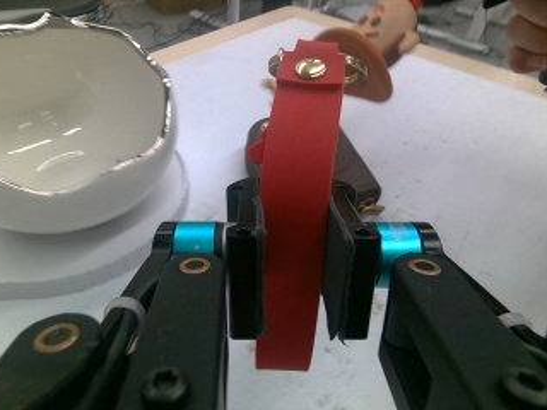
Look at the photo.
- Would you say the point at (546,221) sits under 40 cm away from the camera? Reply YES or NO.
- YES.
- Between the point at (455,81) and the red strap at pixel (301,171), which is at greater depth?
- The point at (455,81).
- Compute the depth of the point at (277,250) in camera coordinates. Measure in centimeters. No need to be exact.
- ~9 cm.
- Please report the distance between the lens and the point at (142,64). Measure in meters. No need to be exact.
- ~0.23 m.
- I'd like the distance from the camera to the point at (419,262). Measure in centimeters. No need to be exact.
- ~7 cm.
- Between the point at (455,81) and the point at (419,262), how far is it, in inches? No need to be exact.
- ~20 in.
